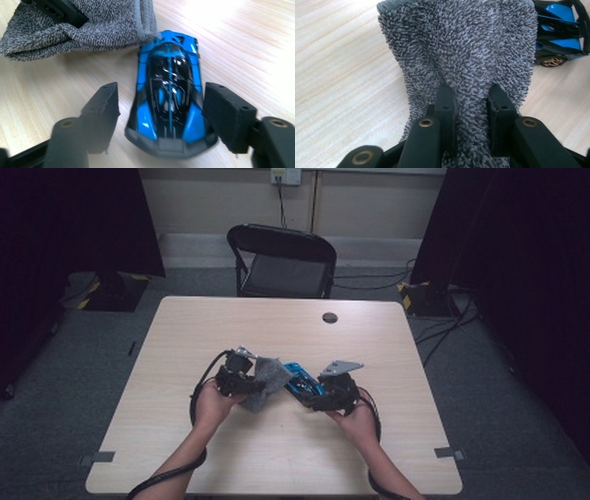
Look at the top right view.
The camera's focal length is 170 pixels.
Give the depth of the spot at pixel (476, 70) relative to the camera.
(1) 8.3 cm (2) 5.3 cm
(1) 8.3 cm

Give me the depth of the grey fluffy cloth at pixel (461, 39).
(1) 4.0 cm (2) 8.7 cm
(2) 8.7 cm

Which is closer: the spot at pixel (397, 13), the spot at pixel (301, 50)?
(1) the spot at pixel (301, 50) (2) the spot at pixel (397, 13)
(2) the spot at pixel (397, 13)

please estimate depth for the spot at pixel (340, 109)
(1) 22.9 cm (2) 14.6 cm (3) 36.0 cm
(2) 14.6 cm

